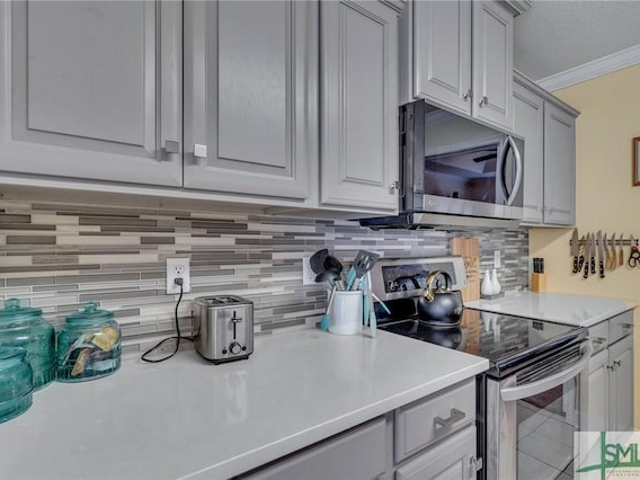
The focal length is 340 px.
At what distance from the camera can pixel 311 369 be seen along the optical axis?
0.97 m

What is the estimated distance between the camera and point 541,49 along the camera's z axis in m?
2.12

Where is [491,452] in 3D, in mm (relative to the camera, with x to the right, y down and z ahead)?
(537, 662, 1034)

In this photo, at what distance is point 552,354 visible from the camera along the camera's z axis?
51.8 inches

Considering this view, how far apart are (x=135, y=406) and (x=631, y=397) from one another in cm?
277

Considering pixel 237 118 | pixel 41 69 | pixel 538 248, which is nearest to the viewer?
pixel 41 69

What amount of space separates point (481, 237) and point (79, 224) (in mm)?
2215

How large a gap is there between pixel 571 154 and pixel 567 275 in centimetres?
88

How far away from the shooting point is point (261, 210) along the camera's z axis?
127cm

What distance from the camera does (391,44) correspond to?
1.26m

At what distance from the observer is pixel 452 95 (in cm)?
142

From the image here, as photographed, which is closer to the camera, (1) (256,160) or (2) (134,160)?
(2) (134,160)

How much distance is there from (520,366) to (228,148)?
1168 mm

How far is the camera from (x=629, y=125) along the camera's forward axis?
7.08 feet

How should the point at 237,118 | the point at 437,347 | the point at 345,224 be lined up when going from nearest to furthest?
the point at 237,118, the point at 437,347, the point at 345,224

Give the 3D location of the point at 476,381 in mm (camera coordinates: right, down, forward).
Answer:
(494, 447, 1049)

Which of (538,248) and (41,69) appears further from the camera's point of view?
(538,248)

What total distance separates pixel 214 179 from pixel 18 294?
0.62 metres

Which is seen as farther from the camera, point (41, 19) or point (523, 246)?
point (523, 246)

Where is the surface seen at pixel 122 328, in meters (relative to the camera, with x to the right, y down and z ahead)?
(-0.61, 0.27, 1.06)

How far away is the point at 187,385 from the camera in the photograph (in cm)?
87

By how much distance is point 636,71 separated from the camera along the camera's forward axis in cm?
213

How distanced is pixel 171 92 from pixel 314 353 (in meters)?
0.85
